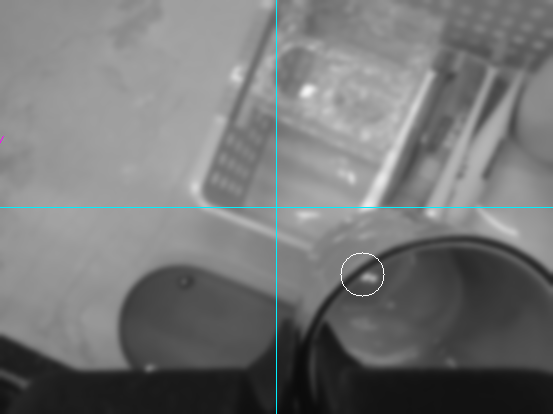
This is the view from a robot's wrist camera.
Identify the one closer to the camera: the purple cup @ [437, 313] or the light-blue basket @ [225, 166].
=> purple cup
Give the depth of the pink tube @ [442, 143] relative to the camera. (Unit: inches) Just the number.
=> 12.3
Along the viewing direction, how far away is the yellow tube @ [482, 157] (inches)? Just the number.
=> 11.7
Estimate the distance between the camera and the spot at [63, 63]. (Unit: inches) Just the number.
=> 16.7
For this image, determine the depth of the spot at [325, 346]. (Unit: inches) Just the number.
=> 4.2
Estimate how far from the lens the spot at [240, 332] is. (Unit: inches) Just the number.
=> 13.0
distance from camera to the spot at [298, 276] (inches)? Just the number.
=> 13.8
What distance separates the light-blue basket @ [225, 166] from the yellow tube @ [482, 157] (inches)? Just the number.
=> 7.4
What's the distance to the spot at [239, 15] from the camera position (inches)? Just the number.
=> 15.5
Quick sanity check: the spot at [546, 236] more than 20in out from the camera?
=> No.
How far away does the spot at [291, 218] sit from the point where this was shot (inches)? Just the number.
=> 14.0
